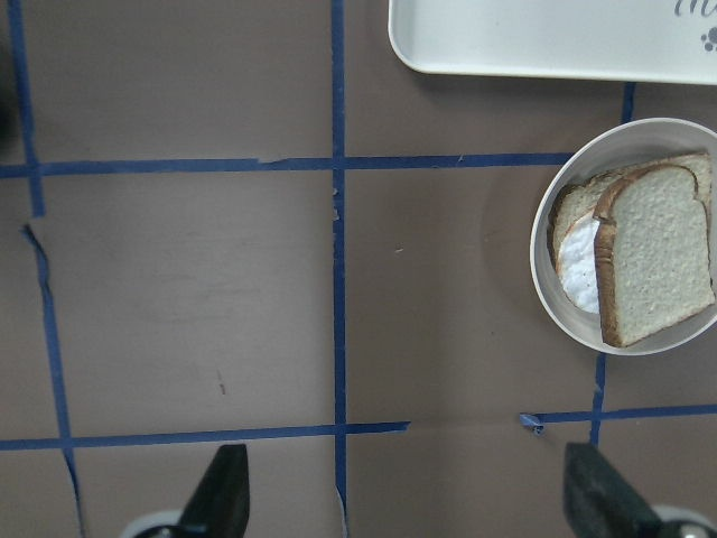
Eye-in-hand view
### Move the end effector until it points at the round off-white plate near (651, 139) — how far in each direction, sideways and vertical in cm? No need to be exact. Spell it out.
twenty-two centimetres right / thirteen centimetres up

### How far forward, along the gripper's axis, is the round off-white plate near (651, 139) from the tips of the jaws in cm? No need to be exact. Spell it out.
twenty-eight centimetres

